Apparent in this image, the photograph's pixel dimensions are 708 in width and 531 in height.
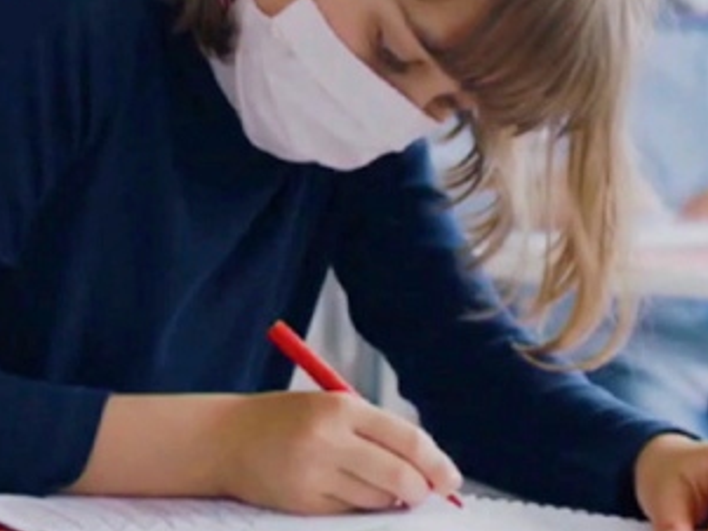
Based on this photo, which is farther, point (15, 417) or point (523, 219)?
point (523, 219)

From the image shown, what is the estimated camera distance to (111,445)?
99 centimetres

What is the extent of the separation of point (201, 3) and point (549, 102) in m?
0.20

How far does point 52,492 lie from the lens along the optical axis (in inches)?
39.6

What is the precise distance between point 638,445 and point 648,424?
17 millimetres

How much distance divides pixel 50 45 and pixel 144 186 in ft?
0.34

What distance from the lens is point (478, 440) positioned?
121 centimetres

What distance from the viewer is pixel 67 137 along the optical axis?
111 cm

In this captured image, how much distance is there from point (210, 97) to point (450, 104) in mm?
150

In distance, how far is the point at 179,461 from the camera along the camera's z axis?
3.25 feet

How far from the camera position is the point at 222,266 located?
122 cm

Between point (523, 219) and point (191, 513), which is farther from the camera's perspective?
point (523, 219)

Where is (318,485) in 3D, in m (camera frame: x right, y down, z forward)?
(-0.02, 0.10, 0.96)

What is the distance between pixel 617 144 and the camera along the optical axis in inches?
44.5

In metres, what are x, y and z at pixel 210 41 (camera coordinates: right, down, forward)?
(-0.08, -0.12, 1.13)

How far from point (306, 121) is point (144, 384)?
189mm

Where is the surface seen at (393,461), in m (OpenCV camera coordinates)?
(0.02, 0.09, 0.96)

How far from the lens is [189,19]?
1.13 metres

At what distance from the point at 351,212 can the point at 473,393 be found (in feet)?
0.45

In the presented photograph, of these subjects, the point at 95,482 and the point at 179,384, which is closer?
the point at 95,482

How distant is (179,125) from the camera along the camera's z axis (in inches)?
45.6
